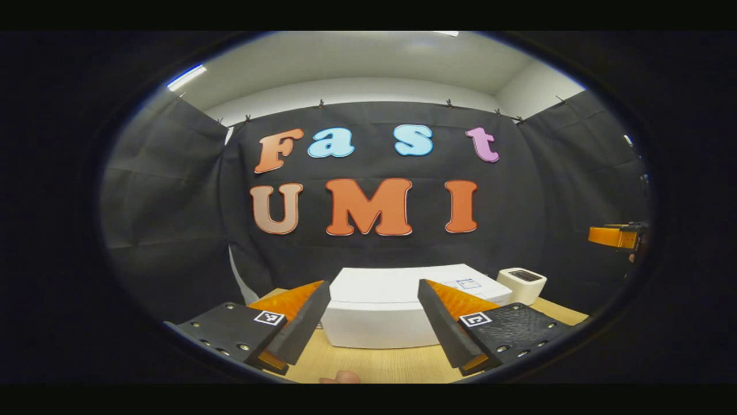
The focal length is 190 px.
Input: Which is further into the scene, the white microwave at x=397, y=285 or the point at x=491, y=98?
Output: The point at x=491, y=98 lies farther out.
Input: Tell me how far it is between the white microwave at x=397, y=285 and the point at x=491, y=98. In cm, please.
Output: They're about 203.1 centimetres apart.
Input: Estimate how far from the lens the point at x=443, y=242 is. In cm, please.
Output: The camera is 81.5 centimetres from the point at x=443, y=242.
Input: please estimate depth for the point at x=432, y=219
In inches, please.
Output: It's about 32.5 inches away.
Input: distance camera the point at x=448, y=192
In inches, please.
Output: 33.0 inches from the camera.
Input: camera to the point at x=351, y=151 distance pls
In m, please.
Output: Maybe 0.893 metres.
